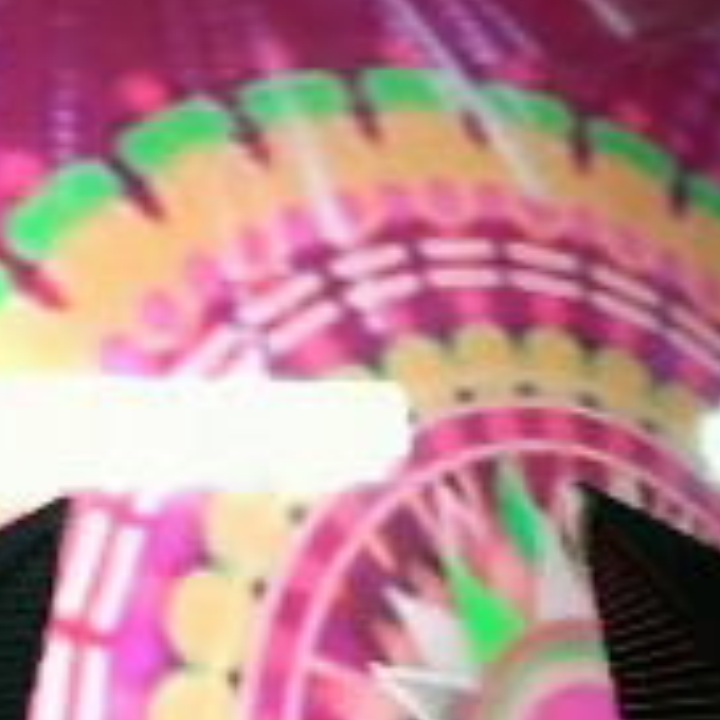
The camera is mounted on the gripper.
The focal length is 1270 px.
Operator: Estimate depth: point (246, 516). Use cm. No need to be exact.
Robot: Approx. 47 cm.
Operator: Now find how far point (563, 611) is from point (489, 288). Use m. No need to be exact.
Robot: Approx. 0.14 m.
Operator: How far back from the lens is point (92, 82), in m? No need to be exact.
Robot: Approx. 0.49 m.
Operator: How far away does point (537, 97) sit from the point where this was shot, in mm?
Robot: Approx. 591 mm.
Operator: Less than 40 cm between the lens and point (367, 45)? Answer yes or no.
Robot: No.
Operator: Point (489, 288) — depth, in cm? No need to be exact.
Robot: Approx. 55 cm.
